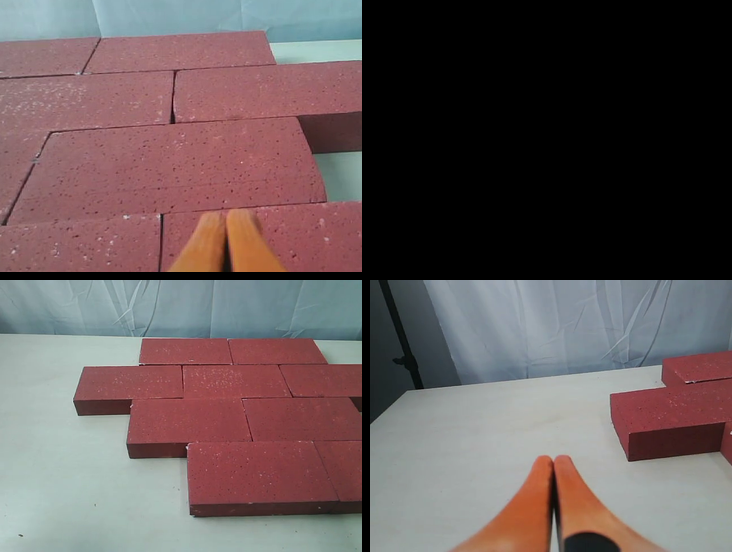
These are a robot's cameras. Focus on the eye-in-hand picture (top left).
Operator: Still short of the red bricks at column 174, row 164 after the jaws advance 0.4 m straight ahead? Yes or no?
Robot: no
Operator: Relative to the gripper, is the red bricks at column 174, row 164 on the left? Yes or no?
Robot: yes
